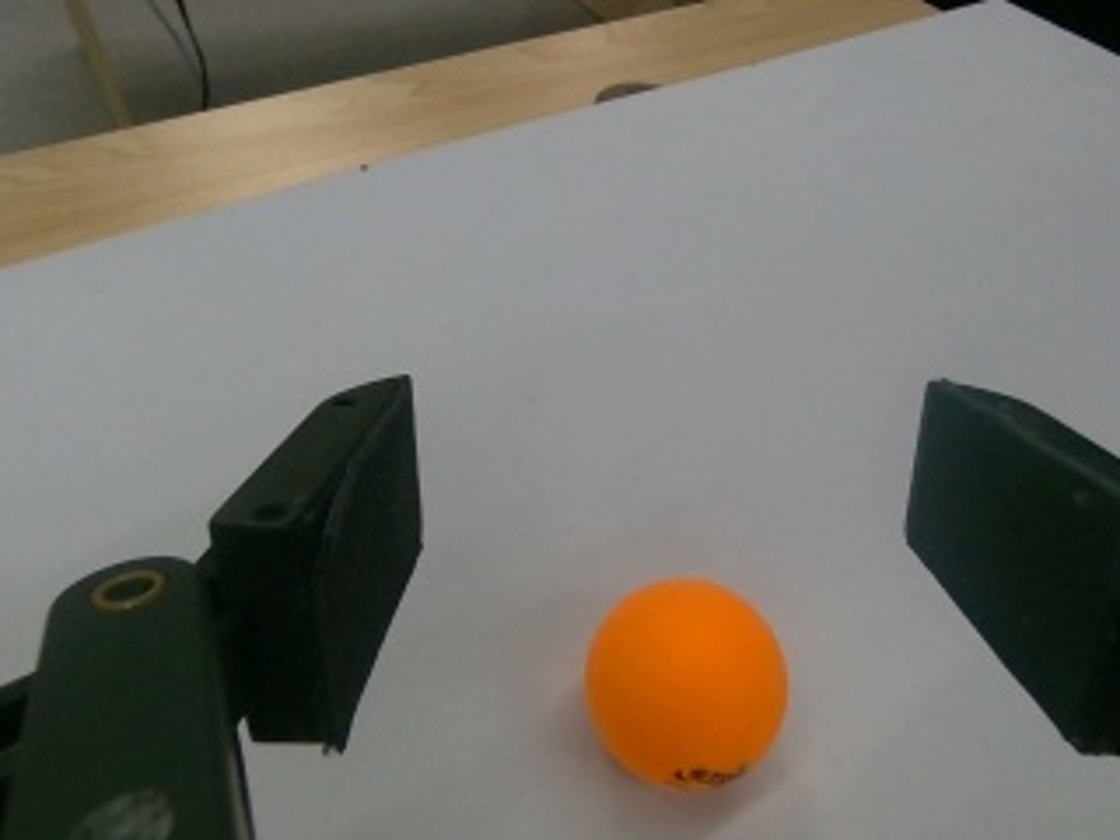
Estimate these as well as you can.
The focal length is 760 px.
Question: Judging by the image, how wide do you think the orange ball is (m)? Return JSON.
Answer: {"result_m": 0.038}

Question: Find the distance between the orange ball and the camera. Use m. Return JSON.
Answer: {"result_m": 0.138}

